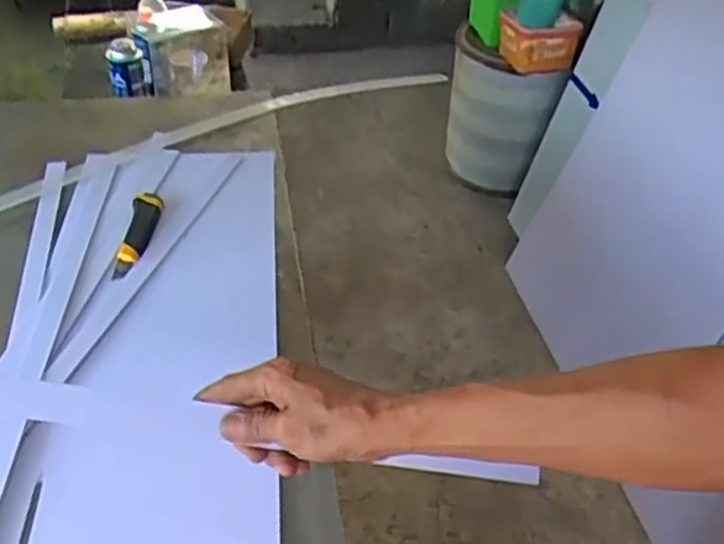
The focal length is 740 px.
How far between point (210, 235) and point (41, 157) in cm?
33.9

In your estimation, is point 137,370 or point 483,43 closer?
point 137,370

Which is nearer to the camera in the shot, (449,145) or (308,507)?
(308,507)

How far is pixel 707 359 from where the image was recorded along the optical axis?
423 millimetres

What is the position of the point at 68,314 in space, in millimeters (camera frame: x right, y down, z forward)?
(-352, 51, 891)

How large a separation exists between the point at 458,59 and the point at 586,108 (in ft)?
1.553

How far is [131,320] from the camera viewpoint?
892 mm

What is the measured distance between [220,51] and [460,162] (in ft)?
3.896

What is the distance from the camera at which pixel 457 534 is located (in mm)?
1494

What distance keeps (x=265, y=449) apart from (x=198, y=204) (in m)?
0.562

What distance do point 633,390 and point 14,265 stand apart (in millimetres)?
793

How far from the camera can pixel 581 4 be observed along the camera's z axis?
7.806ft

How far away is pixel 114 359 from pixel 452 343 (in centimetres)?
117.2

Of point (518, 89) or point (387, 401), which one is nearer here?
point (387, 401)

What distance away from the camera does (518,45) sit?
2.185m

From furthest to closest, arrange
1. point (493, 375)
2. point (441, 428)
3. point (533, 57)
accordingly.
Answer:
1. point (533, 57)
2. point (493, 375)
3. point (441, 428)

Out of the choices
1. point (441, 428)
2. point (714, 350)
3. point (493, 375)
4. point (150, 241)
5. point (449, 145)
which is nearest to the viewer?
point (714, 350)

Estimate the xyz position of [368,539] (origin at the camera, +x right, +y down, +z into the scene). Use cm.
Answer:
(1.4, 54.6, 151.3)

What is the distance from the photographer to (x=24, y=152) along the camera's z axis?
3.673ft

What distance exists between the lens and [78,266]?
95.0 cm

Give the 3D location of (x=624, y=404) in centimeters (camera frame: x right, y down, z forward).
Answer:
(15.4, 7.8, 43.4)

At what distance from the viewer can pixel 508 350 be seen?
1907 mm

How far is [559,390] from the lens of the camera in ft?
1.482
